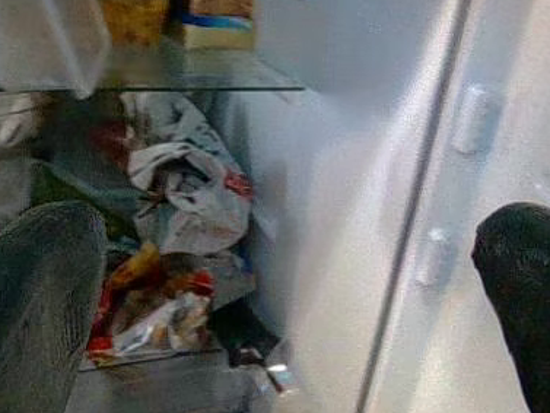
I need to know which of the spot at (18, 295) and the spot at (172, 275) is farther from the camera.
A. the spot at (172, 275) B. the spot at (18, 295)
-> A
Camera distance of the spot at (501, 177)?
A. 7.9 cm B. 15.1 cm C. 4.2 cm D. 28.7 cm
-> D
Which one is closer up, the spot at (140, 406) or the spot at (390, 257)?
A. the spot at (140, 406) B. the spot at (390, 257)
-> B
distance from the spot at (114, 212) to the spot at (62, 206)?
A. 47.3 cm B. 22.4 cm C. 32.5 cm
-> A
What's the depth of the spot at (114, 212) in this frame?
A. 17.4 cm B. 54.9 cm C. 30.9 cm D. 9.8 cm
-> B
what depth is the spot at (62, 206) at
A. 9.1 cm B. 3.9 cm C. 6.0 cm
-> A
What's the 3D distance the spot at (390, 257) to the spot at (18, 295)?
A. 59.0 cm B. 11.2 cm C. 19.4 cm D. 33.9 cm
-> D
